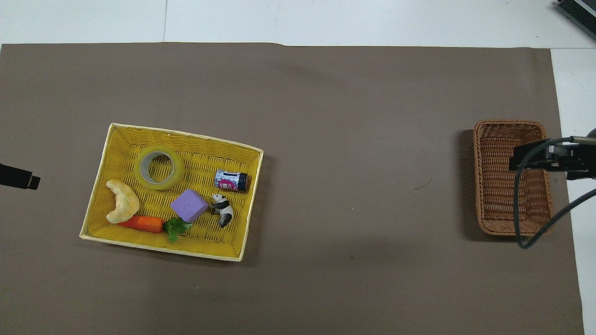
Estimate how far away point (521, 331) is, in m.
0.825
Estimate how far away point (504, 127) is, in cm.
85.3
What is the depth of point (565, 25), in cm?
95.6
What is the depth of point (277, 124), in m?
0.896
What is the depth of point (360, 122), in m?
0.900
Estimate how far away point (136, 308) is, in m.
0.815
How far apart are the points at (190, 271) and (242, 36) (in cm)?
67.8
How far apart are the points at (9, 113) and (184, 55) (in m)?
0.511
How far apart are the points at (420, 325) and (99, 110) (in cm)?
104.4
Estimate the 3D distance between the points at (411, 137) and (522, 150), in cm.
45.0
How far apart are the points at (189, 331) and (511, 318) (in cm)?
83.1
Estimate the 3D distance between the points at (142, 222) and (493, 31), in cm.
112.8
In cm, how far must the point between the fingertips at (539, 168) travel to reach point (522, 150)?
8.6
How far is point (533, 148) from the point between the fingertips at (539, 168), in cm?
10.7
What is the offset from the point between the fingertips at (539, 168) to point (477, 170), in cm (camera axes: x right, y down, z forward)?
8.6, 0.5, 32.7
